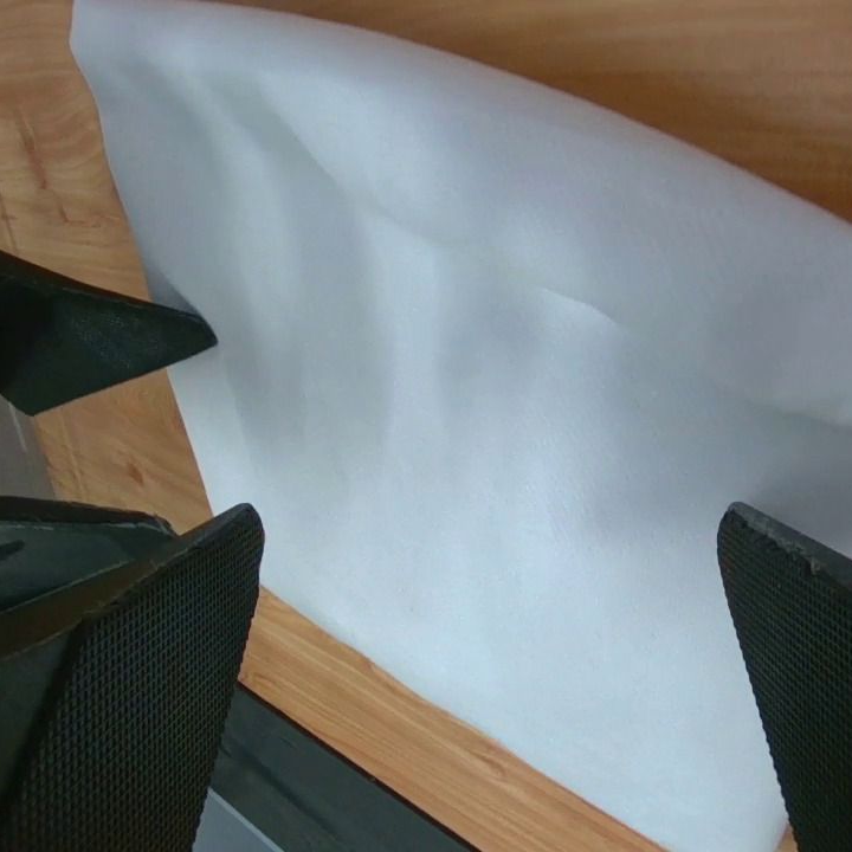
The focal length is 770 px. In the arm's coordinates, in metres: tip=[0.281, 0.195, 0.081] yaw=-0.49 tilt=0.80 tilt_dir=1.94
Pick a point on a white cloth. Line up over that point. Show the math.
White cloth: at (568, 341)
Where the gripper would land: (590, 451)
Error right in the image ≈ -0.008 m
Error up in the image ≈ 0.024 m
Image right, in the arm's axes = (cos(yaw), sin(yaw)) = (cos(-0.49), sin(-0.49)) = (0.882, -0.471)
Image up, in the arm's axes = (-sin(yaw), cos(yaw)) = (0.471, 0.882)
Move = error right × image right + error up × image up = -0.008 × (0.882, -0.471) + 0.024 × (0.471, 0.882) = (0.004, 0.025) m
Goal = tip + move = (0.281, 0.195) + (0.004, 0.025) = (0.285, 0.220) m
Distance to move = √(0.004² + 0.025²) = 0.025 m
Lined up already (within 0.02 m)? 0.025 ≥ 0.02, so no
